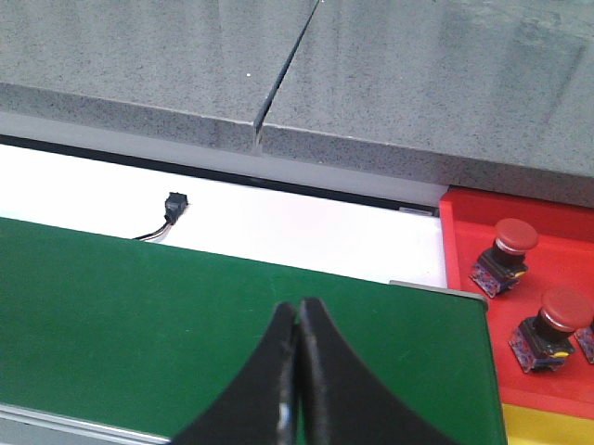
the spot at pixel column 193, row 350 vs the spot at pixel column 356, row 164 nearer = spot at pixel column 193, row 350
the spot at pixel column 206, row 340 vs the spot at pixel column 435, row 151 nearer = spot at pixel column 206, row 340
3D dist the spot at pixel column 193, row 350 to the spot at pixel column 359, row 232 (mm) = 254
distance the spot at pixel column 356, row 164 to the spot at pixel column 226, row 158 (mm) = 156
